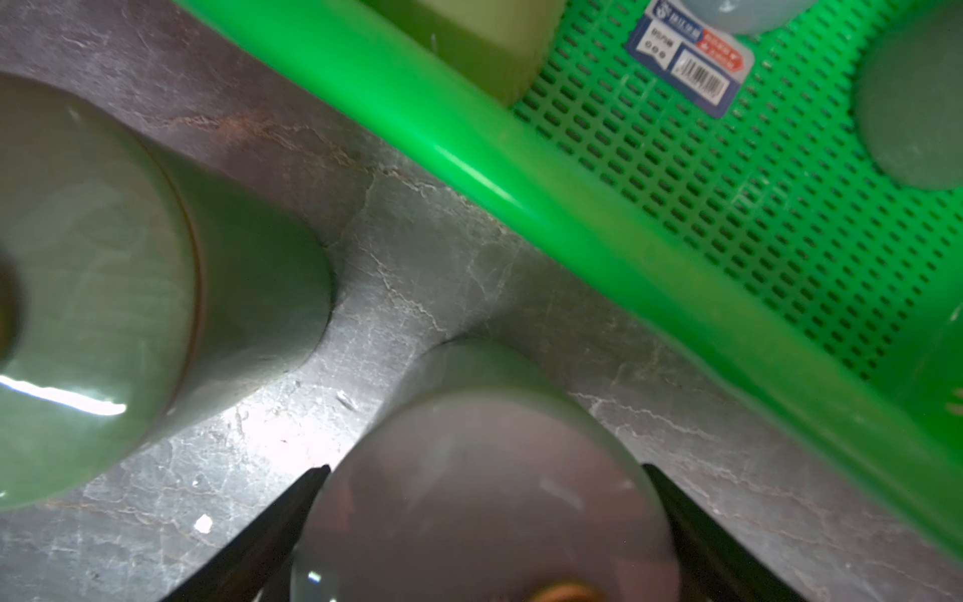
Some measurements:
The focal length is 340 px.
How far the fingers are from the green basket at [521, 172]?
About 0.081 meters.

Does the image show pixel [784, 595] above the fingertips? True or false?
False.

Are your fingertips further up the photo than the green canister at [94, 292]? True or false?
False.

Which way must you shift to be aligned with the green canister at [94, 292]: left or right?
Left.

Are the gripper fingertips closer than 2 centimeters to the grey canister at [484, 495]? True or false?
False.

